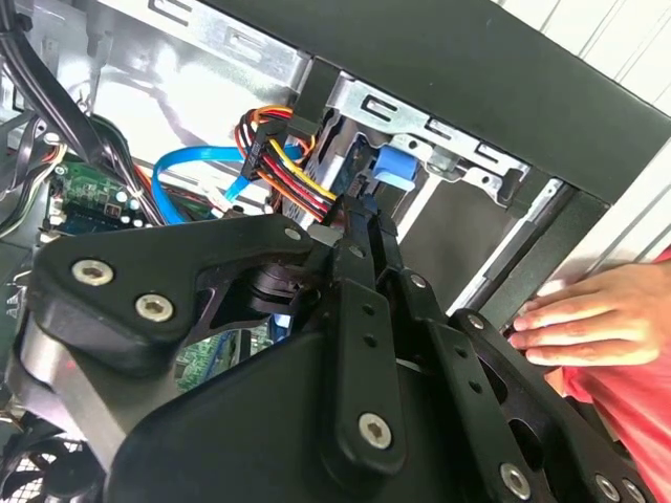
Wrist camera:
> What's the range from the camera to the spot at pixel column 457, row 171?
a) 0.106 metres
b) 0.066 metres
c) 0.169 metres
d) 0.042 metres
c
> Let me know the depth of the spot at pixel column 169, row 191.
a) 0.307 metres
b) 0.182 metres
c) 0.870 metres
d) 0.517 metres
a
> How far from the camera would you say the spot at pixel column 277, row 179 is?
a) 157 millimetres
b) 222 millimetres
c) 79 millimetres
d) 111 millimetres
a
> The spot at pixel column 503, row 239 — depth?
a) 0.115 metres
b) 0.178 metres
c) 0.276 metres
b
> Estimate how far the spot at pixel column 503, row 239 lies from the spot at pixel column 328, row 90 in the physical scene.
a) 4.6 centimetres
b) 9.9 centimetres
b
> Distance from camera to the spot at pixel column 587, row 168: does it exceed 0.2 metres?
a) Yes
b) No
b
